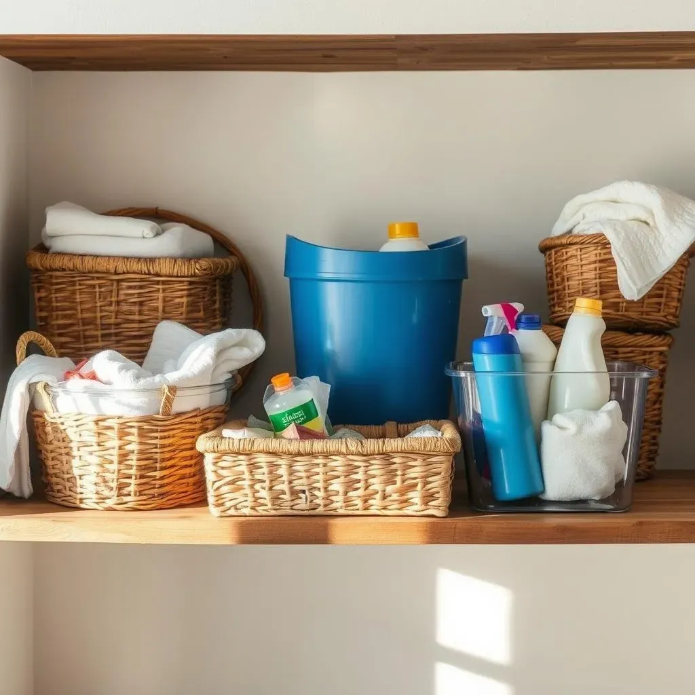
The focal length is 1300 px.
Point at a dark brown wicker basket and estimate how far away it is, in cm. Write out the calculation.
Position in the image: (135, 293)
Edge pixels: (34, 306), (256, 281)
Size in pixels = √((256 − 34)² + (306 − 281)²) = 223 px
True size ≈ 32.0 cm
Distance from the camera = focal length × true size / size in pixels = 1300 × 32.0 / 223 = 186.5 cm
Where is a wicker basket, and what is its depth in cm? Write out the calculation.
Position in the image: (332, 472)
Edge pixels: (207, 476), (453, 470)
Size in pixels = √((453 − 207)² + (476 − 470)²) = 246 px
True size ≈ 31.6 cm
Distance from the camera = focal length × true size / size in pixels = 1300 × 31.6 / 246 = 167.0 cm
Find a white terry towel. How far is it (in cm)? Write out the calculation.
Position in the image: (180, 374)
Edge pixels: (58, 405), (264, 349)
Size in pixels = √((264 − 58)² + (405 − 349)²) = 213 px
True size ≈ 28.1 cm
Distance from the camera = focal length × true size / size in pixels = 1300 × 28.1 / 213 = 171.5 cm
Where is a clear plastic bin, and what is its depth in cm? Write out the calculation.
Position in the image: (475, 445)
Edge pixels: (463, 447), (640, 431)
Size in pixels = √((640 − 463)² + (447 − 431)²) = 178 px
True size ≈ 23.7 cm
Distance from the camera = focal length × true size / size in pixels = 1300 × 23.7 / 178 = 173.1 cm
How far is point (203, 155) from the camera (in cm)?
202.0
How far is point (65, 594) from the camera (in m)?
2.060
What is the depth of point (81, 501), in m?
1.732
